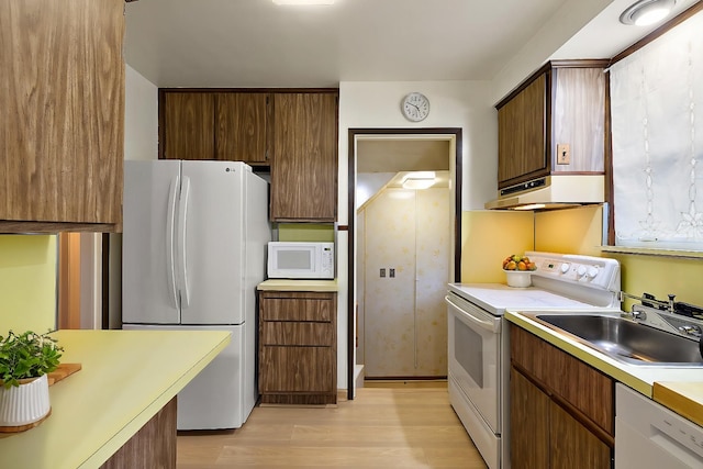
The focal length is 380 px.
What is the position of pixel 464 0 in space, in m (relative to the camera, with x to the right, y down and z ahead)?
(0.57, -1.18, 1.91)

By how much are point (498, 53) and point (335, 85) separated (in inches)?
47.5

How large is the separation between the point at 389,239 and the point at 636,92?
121 inches

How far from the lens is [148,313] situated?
2410 mm

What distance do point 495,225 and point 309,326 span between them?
5.31ft

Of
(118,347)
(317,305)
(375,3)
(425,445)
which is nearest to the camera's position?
(118,347)

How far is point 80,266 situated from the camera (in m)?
2.43

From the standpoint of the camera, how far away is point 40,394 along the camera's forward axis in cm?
79

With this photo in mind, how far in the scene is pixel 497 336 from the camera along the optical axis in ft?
6.35

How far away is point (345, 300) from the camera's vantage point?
117 inches

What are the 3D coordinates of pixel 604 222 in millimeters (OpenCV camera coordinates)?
(1400, -67, 2092)

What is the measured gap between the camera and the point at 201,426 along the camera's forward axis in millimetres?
2432

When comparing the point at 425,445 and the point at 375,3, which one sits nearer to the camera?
the point at 375,3

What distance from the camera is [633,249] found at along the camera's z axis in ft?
5.98

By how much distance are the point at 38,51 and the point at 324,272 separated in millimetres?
2332

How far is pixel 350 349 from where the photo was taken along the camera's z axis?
298 centimetres

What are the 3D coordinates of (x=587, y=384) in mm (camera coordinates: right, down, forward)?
(806, 515, 1294)

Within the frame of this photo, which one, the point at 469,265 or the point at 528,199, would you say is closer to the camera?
the point at 528,199

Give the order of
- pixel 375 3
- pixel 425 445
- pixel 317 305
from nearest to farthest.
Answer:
pixel 375 3 → pixel 425 445 → pixel 317 305

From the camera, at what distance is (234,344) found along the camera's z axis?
2.45 metres

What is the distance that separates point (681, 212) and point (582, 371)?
0.89 metres

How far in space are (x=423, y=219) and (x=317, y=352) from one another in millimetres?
2487
